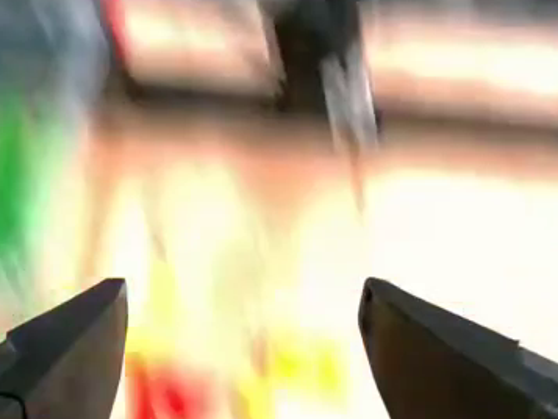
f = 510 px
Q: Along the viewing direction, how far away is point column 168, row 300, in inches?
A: Approx. 16.6 inches.
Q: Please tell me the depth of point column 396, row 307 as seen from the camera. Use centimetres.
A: Approx. 9.5 centimetres.
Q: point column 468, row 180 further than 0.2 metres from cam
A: Yes.
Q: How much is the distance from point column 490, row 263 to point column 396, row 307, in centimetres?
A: Approx. 45.3 centimetres.
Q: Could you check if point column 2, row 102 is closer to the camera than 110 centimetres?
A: Yes.
